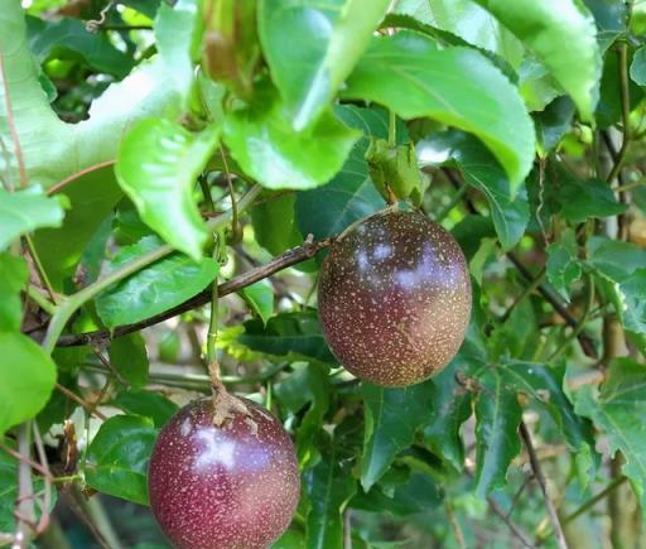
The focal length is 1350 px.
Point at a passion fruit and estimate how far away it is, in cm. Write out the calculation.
Pixel: (394, 298)
Edge pixels: (390, 385), (399, 211)
Span in pixels = sqrt((399 - 390)^2 + (385 - 211)^2) = 174 px
Physical span: about 6.3 cm
Depth = focal length * physical span / span in pixels = 1350 * 6.3 / 174 = 48.9 cm
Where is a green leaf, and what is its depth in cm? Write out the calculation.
Pixel: (448, 95)
Edge pixels: (367, 52), (534, 140)
Span in pixels = sqrt((534 - 367)^2 + (140 - 52)^2) = 189 px
Physical span: about 5.5 cm
Depth = focal length * physical span / span in pixels = 1350 * 5.5 / 189 = 39.3 cm
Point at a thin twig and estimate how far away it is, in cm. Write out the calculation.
Pixel: (203, 297)
Edge pixels: (57, 345), (332, 239)
Span in pixels = sqrt((332 - 57)^2 + (345 - 239)^2) = 295 px
Physical span: about 10.7 cm
Depth = focal length * physical span / span in pixels = 1350 * 10.7 / 295 = 49.0 cm
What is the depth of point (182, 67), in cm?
38.7
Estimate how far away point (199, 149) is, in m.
0.400
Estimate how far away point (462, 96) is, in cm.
39.2
